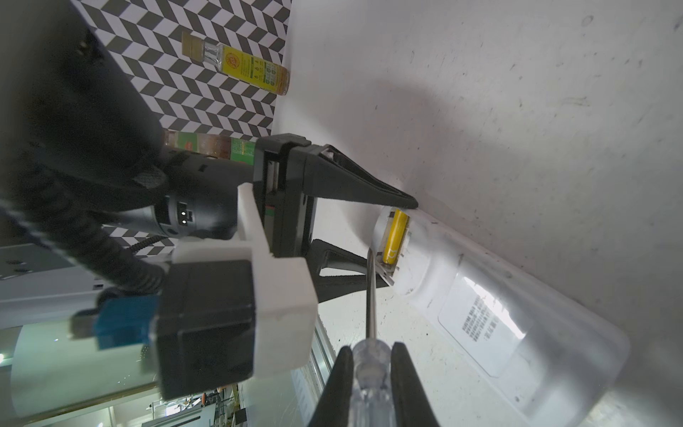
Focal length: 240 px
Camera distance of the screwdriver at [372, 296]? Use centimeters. 12.6 centimeters
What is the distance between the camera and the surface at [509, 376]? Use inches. 4.7 inches
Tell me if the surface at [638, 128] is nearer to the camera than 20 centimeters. yes
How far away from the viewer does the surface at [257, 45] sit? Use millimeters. 543 millimeters
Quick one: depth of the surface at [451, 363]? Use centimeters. 14.8 centimeters
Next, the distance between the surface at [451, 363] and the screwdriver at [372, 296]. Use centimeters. 7.0 centimeters
